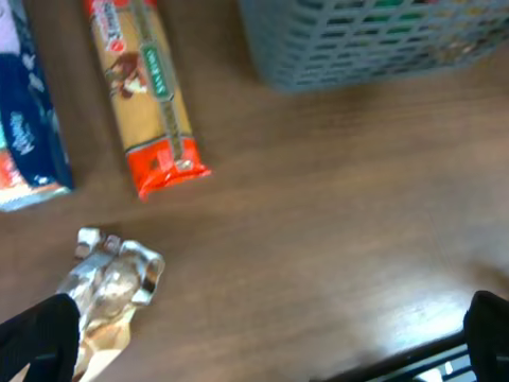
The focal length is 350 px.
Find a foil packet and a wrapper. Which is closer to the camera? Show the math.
Foil packet: at (109, 284), depth: about 34.6 cm
Wrapper: at (128, 35), depth: about 42.5 cm
Depths: 34.6 < 42.5
Closer: foil packet
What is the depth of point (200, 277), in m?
0.42
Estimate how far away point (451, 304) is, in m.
0.48
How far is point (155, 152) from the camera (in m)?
0.40
